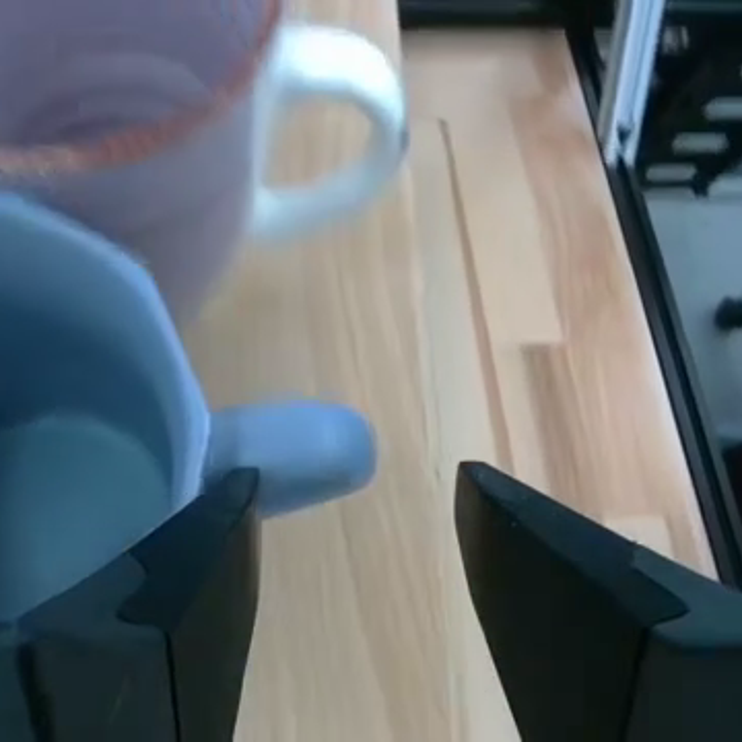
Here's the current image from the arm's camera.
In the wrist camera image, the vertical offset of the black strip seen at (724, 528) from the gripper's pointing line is 140 mm down.
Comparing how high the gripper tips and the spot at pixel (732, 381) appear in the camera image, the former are lower.
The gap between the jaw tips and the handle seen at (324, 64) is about 85 mm.
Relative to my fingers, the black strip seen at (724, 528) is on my right.
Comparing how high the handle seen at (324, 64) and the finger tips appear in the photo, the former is higher.
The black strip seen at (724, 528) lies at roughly 352 mm from the camera.
